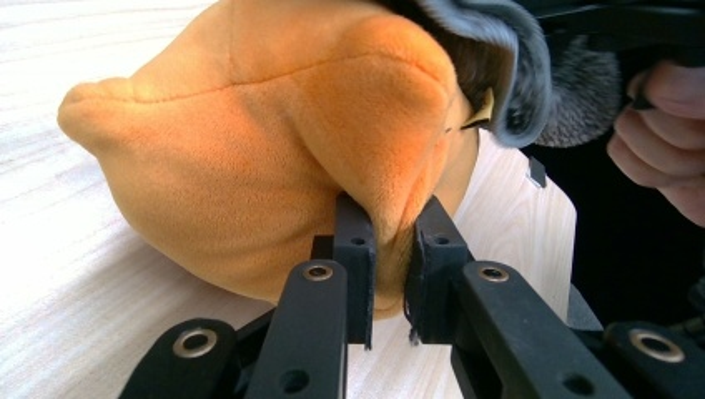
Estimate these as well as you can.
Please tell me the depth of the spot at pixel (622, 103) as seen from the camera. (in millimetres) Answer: Roughly 130 millimetres
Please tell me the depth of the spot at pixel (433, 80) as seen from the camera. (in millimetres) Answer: Roughly 76 millimetres
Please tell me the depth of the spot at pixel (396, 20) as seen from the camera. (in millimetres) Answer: Roughly 76 millimetres
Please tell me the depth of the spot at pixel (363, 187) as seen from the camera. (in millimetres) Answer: Roughly 88 millimetres
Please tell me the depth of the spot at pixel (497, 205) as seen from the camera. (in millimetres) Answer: Roughly 320 millimetres
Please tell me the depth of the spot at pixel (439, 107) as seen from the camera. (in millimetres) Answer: Roughly 77 millimetres
